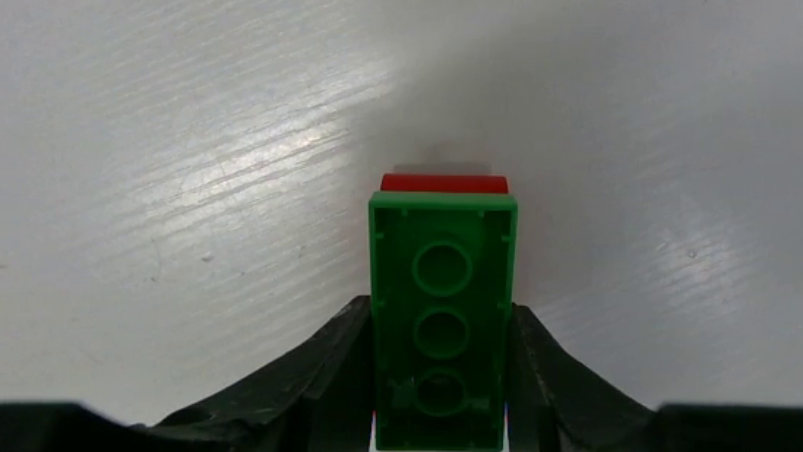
Q: Checking: how far is the green brick from my camera right now? (Unit: centimeters)
A: about 13.0 cm
Q: How wide is the green brick, so I know how far to open the claw? (Unit: centimeters)
A: about 3.1 cm
